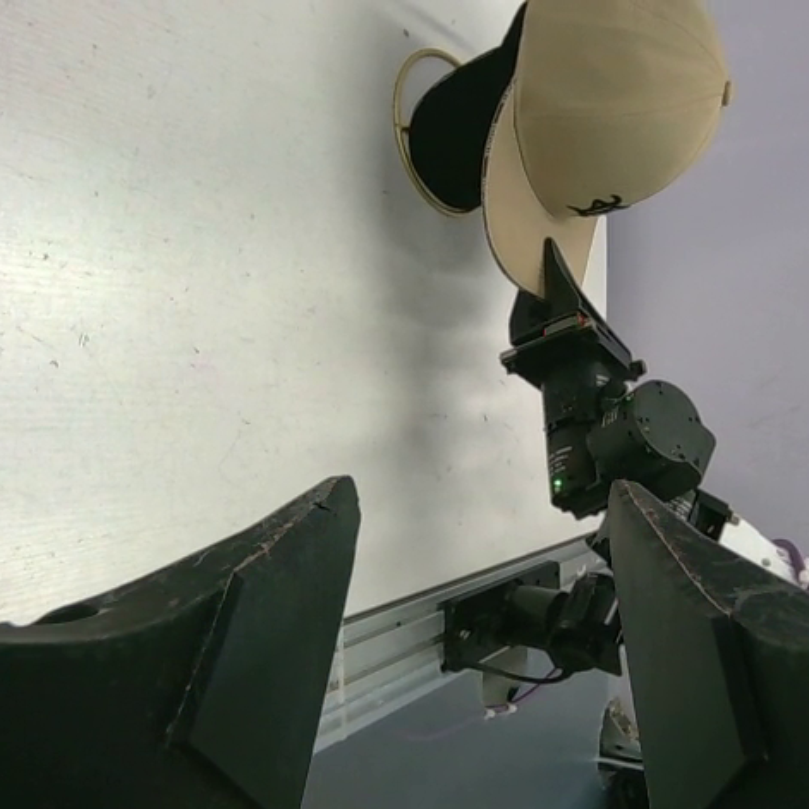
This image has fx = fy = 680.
left or right from the fingertips to the black form at pixel <459, 129> = Left
fingers to the black form at pixel <459, 129> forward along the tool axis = 16.5 inches
